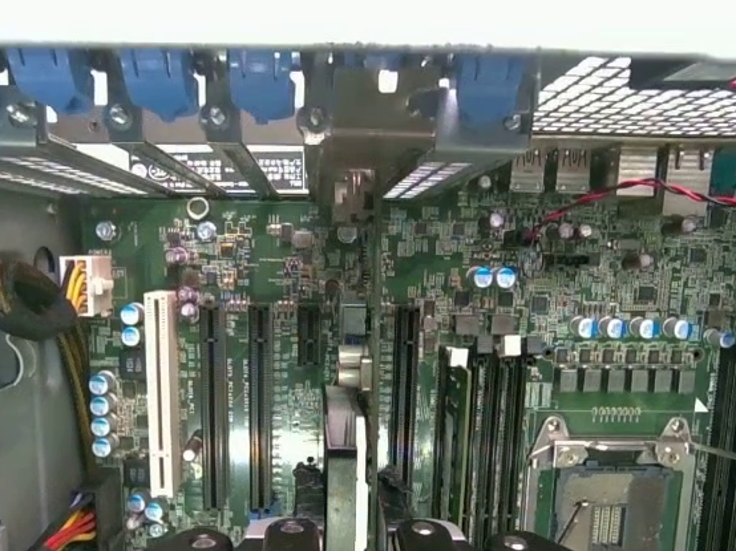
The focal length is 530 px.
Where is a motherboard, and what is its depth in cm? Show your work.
Pixel: (526, 359)
Edge pixels: (92, 378), (716, 389)
Span in pixels = √((716 − 92)² + (389 − 378)²) = 624 px
True span ≈ 27.1 cm
Distance = focal length × true span ÷ span in pixels = 530 × 27.1 ÷ 624 = 23.0 cm
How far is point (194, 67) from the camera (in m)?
0.10
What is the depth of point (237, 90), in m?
0.10
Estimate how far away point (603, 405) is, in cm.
22.8
